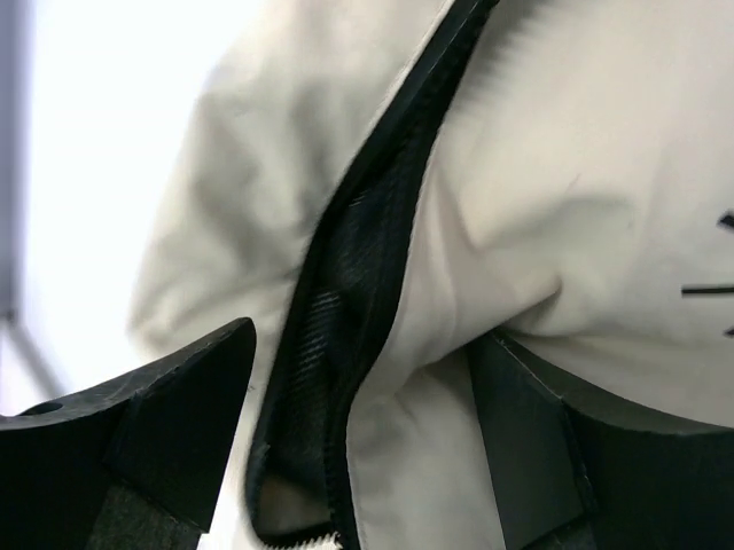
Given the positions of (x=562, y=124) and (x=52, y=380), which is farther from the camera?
(x=52, y=380)

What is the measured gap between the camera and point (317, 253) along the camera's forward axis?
133 millimetres

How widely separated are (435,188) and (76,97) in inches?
16.86

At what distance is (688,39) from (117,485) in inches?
5.43

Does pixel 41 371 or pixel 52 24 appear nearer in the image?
pixel 52 24

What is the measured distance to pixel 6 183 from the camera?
541 millimetres

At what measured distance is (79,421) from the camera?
6.5 centimetres

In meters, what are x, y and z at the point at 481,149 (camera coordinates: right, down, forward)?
(0.026, -0.031, 0.113)

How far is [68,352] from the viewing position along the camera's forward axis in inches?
20.00

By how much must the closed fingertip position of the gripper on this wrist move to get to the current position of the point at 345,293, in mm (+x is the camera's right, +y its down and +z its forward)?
(-3, -13, -23)

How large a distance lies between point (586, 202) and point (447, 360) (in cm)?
6.1

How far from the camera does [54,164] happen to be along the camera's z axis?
17.89 inches

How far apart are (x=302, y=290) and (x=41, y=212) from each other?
1.667ft

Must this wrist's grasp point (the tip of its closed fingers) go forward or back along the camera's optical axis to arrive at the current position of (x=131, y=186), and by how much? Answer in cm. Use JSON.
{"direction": "forward", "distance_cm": 21.7}

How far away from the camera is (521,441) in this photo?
0.311 feet

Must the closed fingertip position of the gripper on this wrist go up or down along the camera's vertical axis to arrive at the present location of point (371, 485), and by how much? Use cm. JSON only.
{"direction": "down", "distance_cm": 4.4}

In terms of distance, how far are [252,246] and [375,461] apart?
80 mm

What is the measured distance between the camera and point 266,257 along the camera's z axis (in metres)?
0.15

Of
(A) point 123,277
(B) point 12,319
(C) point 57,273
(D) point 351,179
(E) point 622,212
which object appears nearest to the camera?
(E) point 622,212

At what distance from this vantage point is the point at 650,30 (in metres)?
0.10

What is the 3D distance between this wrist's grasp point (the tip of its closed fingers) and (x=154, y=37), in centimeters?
29.1

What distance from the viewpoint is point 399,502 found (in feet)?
0.44

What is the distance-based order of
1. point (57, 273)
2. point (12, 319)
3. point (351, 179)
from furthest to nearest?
point (12, 319), point (57, 273), point (351, 179)

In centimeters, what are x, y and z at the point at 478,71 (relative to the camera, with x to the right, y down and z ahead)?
(2.5, -5.0, 11.1)

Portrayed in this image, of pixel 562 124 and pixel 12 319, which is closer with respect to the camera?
pixel 562 124

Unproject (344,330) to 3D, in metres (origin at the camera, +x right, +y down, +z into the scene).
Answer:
(-0.009, 0.017, 0.127)

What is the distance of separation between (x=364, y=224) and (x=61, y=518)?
0.284 feet
